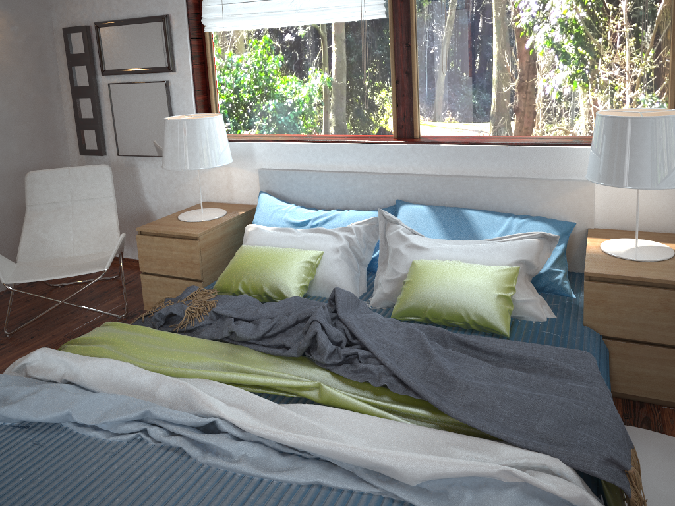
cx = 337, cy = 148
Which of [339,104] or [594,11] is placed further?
[339,104]

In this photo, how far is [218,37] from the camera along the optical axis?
3.68 meters

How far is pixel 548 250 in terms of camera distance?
254 centimetres

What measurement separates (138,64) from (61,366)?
2.24 metres

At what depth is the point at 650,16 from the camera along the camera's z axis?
267 centimetres

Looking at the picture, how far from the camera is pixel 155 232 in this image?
3.14 m

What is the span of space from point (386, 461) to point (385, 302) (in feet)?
3.56

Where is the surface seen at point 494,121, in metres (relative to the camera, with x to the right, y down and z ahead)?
(0.83, -0.14, 3.04)

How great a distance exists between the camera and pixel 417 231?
2.87 meters

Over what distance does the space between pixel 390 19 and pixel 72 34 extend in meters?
2.25

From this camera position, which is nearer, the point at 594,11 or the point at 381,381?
the point at 381,381

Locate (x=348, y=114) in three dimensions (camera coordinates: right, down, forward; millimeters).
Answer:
(64, -203, 3388)

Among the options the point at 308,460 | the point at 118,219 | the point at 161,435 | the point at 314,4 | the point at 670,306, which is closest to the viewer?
the point at 308,460

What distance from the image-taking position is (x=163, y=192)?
12.8 feet

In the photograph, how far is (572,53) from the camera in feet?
9.29

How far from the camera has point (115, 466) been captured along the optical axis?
1589 mm

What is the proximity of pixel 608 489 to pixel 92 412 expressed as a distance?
1454 mm

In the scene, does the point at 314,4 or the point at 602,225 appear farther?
the point at 314,4

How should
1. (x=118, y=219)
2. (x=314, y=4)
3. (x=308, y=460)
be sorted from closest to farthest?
1. (x=308, y=460)
2. (x=314, y=4)
3. (x=118, y=219)

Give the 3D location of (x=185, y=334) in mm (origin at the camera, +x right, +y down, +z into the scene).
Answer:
(-600, 734, 2273)

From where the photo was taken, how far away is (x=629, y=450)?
148 centimetres

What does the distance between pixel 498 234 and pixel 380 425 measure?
4.39 ft

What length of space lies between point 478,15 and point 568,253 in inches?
50.4
